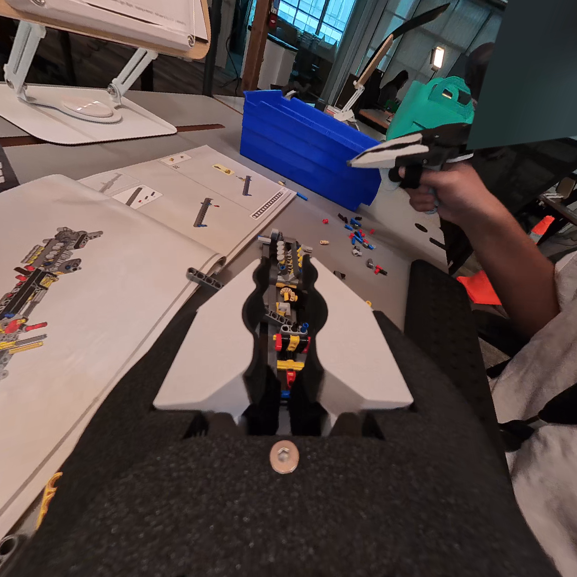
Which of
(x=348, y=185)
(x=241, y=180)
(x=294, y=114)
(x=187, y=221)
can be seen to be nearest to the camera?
(x=187, y=221)

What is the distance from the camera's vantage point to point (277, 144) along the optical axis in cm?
45.5

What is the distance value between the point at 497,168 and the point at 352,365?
56.42 inches

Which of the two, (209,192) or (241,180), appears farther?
(241,180)

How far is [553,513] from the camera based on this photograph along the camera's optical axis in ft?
0.68

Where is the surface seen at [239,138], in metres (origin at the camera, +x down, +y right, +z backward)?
(-0.342, -0.112, -0.550)

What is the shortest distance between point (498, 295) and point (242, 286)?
1.457ft

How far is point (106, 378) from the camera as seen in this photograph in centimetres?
15.3

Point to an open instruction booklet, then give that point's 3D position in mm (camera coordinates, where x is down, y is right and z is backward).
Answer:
(187, 193), at (-128, -137, -328)

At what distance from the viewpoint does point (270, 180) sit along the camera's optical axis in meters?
0.45

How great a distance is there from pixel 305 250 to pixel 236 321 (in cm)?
23.2

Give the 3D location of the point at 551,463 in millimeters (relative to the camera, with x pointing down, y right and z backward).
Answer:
(164, 246, -227)

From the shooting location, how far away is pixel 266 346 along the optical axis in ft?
0.69

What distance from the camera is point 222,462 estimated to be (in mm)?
49

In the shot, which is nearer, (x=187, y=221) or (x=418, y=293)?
(x=187, y=221)

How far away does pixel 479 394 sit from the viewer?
9.65 inches

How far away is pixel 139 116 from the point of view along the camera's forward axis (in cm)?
43.3

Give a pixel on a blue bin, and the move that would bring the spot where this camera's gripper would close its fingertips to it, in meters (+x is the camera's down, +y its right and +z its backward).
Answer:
(306, 146), offset (-0.243, 0.032, -0.288)

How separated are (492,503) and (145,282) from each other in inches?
8.80
